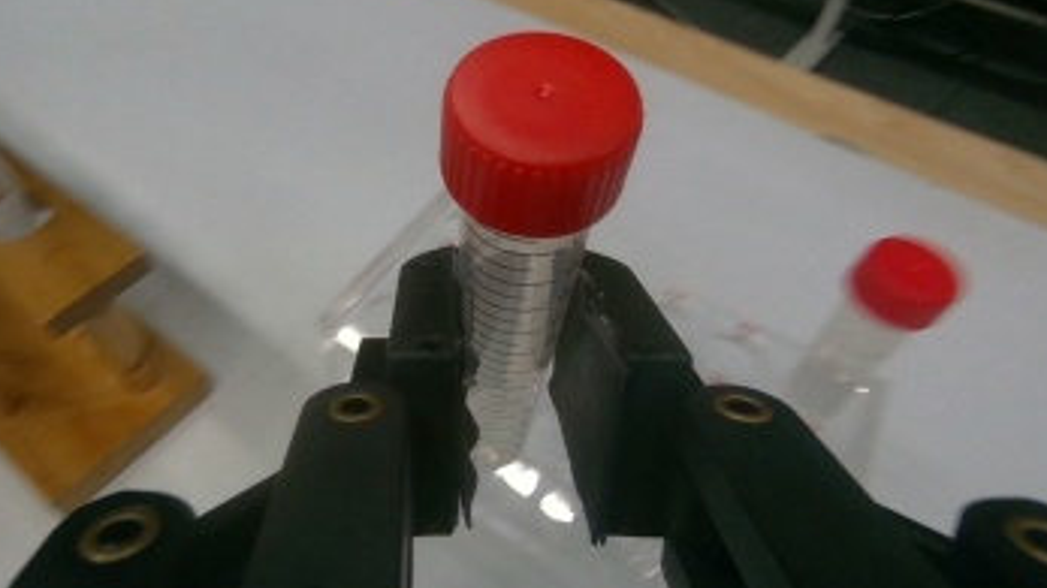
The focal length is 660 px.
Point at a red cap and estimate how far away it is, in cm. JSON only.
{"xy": [541, 104], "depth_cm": 6.4}
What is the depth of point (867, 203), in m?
0.347
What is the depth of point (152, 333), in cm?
26.7
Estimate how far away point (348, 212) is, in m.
0.334
